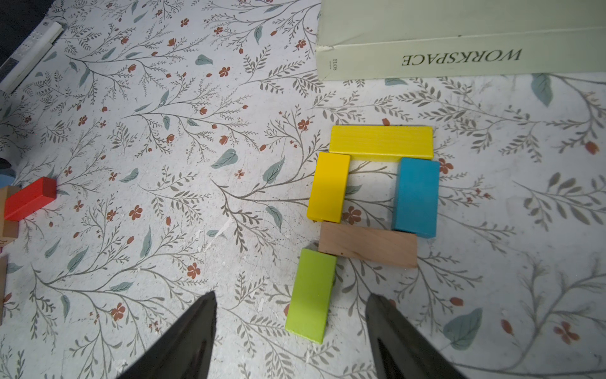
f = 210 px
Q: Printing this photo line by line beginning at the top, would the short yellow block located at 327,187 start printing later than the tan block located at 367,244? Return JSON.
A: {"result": "no"}
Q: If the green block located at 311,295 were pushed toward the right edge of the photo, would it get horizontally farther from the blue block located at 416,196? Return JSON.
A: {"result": "no"}
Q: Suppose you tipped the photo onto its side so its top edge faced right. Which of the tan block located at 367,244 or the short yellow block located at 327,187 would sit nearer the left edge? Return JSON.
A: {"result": "the tan block"}
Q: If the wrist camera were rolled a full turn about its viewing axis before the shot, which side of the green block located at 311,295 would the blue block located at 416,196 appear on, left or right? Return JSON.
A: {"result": "right"}
